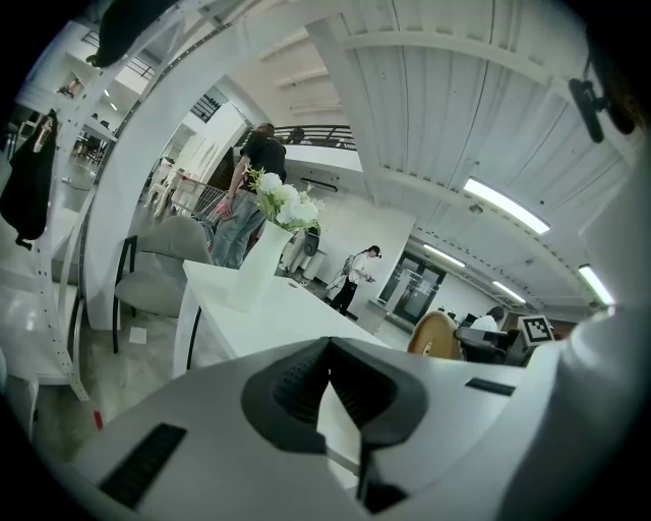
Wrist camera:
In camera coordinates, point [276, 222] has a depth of 33.8 centimeters.
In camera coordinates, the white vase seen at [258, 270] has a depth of 35.6 centimeters.
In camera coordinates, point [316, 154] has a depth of 295.7 centimeters.
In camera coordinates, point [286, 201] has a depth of 29.3 centimeters.
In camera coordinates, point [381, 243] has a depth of 336.6 centimeters.
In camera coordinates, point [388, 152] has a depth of 197.2 centimeters.
